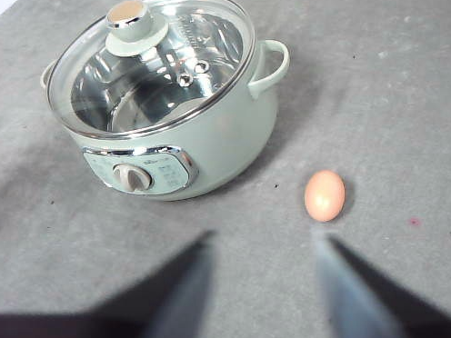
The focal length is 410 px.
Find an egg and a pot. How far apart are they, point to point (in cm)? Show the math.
Egg: at (325, 196), depth ≈ 42.2 cm
Pot: at (221, 137), depth ≈ 42.4 cm
Difference across the image ≈ 12.3 cm
Depth difference = 42.4 − 42.2 = 0.2 cm
Straight-line distance = √(difference across the image² + depth difference²) = √(12.3² + 0.2²) = 12.3 cm
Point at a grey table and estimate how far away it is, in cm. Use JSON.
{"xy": [447, 79], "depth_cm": 52.4}
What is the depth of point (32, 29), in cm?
80.6
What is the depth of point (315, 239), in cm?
43.5
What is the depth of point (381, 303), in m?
0.09
